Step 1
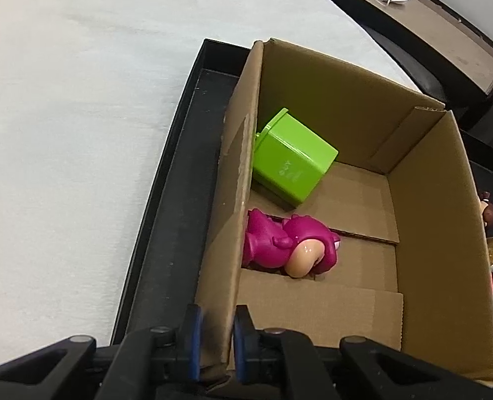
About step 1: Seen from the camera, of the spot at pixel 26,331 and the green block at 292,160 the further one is the green block at 292,160.
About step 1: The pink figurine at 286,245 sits 21.7 centimeters from the camera.
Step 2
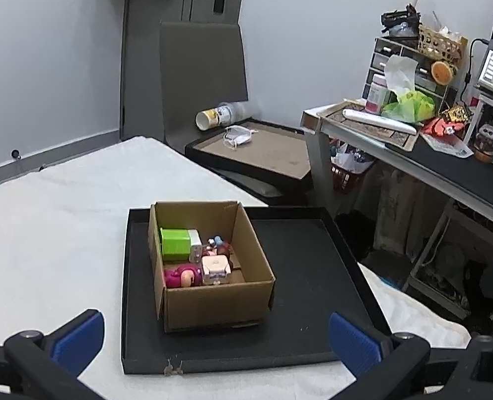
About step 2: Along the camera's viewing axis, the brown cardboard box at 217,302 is 46.2 centimeters out.
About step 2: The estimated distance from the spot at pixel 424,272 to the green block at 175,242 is 72.4 centimeters.
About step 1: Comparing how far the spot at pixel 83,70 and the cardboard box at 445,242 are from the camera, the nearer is the cardboard box at 445,242.
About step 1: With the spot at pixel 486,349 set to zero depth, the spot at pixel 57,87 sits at 12.2 centimeters.
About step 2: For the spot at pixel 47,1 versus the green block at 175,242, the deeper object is the spot at pixel 47,1.
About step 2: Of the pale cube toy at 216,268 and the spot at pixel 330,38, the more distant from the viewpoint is the spot at pixel 330,38.
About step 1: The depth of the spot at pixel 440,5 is 71.3 centimeters.
